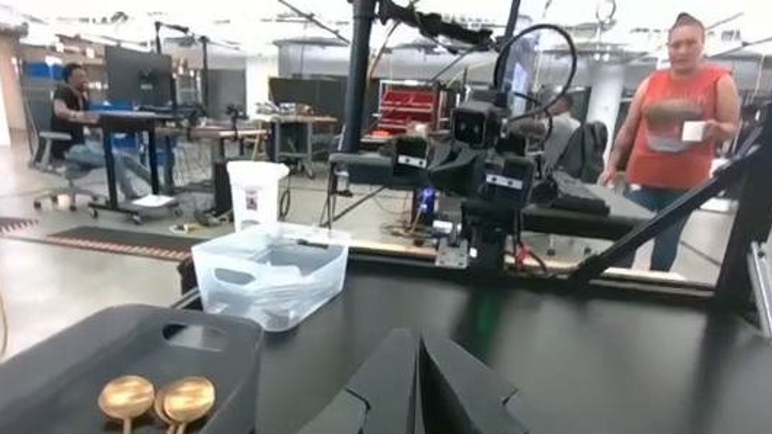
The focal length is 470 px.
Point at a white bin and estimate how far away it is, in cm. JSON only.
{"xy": [255, 175], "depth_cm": 363.3}
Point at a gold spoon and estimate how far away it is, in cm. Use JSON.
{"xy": [125, 399], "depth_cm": 36.0}
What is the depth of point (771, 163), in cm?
62.4
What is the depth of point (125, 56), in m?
3.786
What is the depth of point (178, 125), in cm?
436.6
